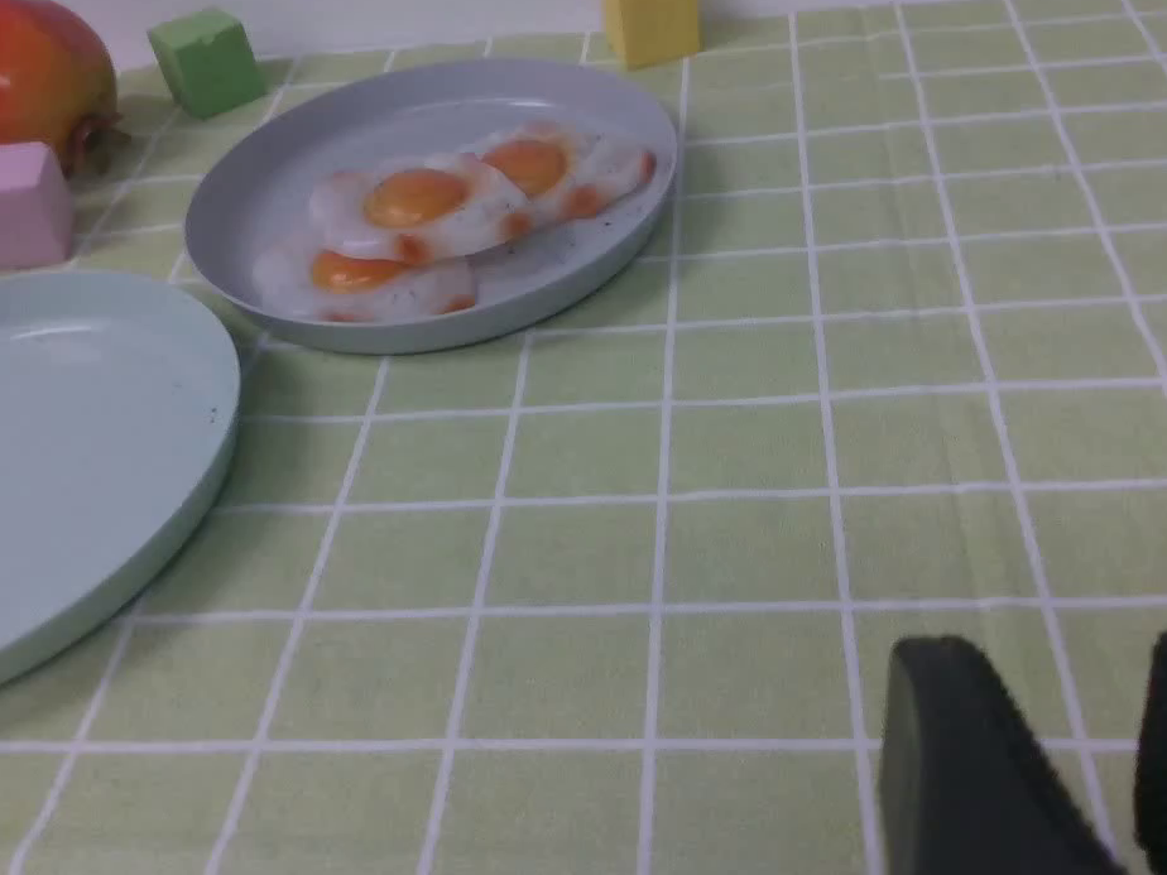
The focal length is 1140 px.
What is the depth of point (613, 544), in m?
0.311
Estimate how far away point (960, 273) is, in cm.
37.7
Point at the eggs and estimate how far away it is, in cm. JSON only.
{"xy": [412, 203], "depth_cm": 41.1}
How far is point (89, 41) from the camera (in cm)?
48.1
